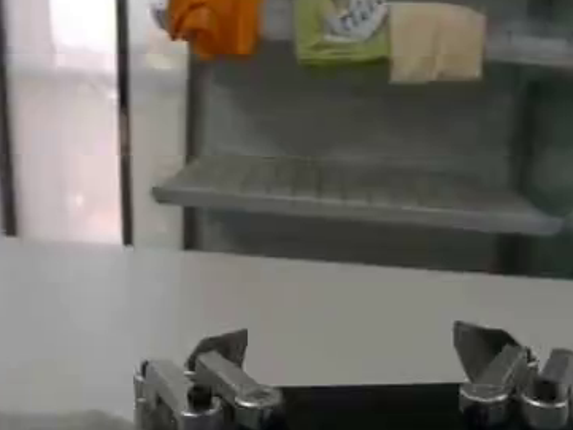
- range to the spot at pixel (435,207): 3.7 feet
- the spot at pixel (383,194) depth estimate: 4.0 feet
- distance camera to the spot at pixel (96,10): 5.7 feet
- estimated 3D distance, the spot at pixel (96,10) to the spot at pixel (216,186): 3.0 feet
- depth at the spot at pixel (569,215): 3.8 feet
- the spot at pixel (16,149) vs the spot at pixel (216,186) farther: the spot at pixel (16,149)
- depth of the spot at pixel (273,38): 3.6 feet
